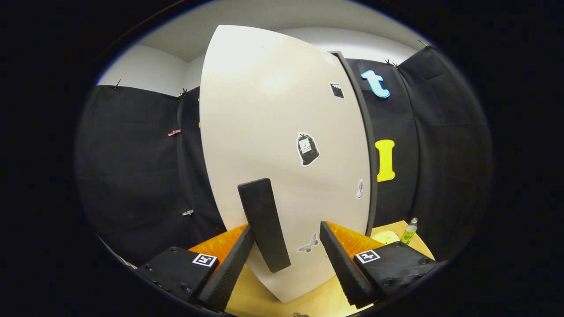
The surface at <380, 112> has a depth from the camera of 71.9 cm.
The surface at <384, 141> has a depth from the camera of 74.5 cm.
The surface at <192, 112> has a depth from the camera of 93.0 cm.
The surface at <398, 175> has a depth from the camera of 75.2 cm.
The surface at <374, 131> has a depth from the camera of 75.0 cm.
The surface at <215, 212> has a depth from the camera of 92.2 cm.
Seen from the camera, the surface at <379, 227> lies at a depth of 64.9 cm.
